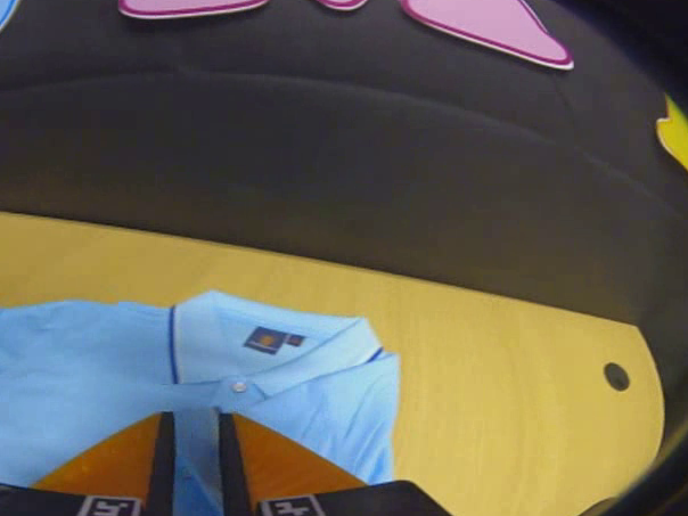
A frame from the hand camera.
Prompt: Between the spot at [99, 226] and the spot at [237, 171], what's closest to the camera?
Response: The spot at [237, 171].

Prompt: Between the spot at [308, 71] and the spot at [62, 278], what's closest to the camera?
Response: The spot at [308, 71].

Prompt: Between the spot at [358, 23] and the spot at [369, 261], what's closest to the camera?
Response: The spot at [358, 23].

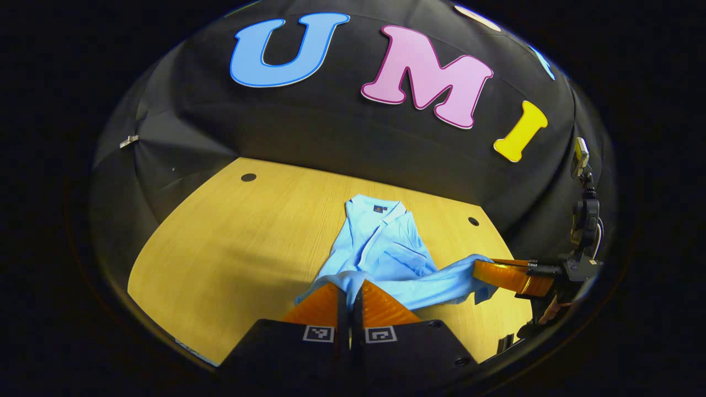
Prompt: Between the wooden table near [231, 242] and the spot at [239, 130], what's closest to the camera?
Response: The wooden table near [231, 242].

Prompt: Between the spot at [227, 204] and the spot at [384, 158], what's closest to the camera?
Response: The spot at [227, 204].

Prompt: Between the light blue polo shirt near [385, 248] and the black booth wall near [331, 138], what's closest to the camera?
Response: The light blue polo shirt.

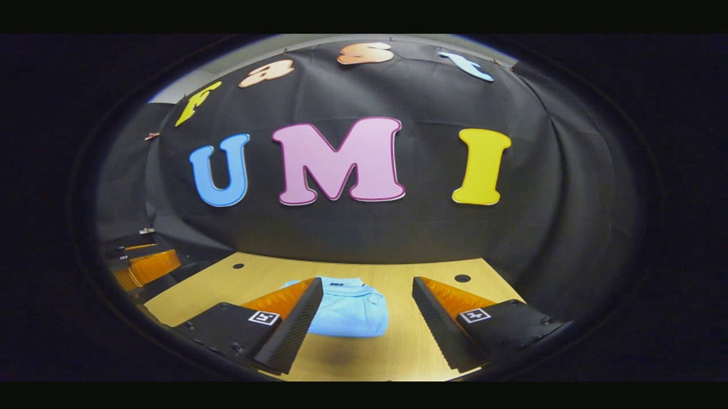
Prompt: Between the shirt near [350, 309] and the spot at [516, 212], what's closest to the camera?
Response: The shirt near [350, 309].

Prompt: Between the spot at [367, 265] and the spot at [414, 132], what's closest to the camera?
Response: The spot at [414, 132].

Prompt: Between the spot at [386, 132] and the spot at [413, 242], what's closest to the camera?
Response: The spot at [386, 132].

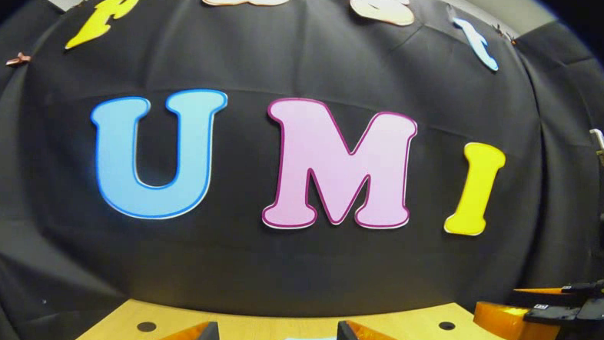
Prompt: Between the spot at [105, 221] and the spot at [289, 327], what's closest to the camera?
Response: The spot at [105, 221].

